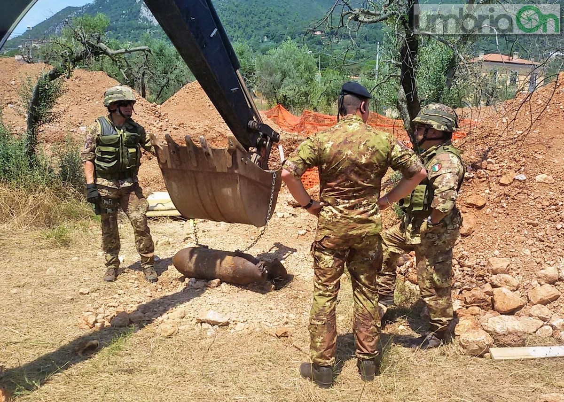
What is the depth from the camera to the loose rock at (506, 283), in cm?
446.5
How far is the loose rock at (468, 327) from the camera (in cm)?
377.5
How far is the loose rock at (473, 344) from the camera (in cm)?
351.4
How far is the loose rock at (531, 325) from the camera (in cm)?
382.2
